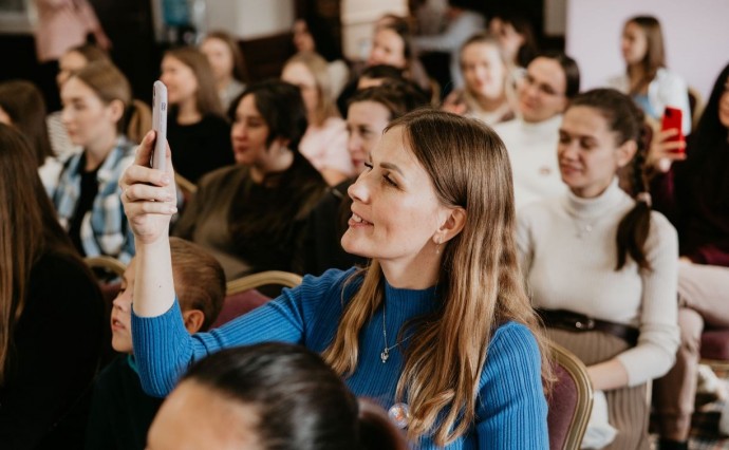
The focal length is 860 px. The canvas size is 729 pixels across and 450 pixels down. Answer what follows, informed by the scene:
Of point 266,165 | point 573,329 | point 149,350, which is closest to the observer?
point 149,350

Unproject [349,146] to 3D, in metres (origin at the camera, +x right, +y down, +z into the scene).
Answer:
(-0.05, -0.26, 2.80)

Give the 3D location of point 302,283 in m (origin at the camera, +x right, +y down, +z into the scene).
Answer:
(-0.11, 0.11, 1.56)

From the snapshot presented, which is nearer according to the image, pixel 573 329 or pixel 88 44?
pixel 573 329

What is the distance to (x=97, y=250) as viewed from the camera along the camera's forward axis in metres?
2.89

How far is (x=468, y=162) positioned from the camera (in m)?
1.34

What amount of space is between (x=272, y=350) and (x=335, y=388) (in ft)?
0.25

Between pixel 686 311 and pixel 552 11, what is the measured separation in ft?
15.1

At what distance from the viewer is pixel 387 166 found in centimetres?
136

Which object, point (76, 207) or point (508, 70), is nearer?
point (76, 207)

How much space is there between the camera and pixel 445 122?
1358 millimetres

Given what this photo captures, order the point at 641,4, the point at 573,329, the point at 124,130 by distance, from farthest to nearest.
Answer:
the point at 641,4 → the point at 124,130 → the point at 573,329

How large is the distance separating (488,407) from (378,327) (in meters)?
0.24

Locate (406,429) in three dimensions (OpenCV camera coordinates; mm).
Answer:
(63, 307, 1293)

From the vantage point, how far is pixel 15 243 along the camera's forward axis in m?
1.77

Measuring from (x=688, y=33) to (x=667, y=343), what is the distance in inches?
138

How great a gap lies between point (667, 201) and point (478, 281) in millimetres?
1760

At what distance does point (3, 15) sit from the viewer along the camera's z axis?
7.29 m

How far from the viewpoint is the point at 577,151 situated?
2336 mm

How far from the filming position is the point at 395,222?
1.35 m

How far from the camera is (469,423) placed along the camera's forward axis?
50.7 inches

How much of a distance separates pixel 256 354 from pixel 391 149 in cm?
56

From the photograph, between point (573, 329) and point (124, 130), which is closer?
point (573, 329)
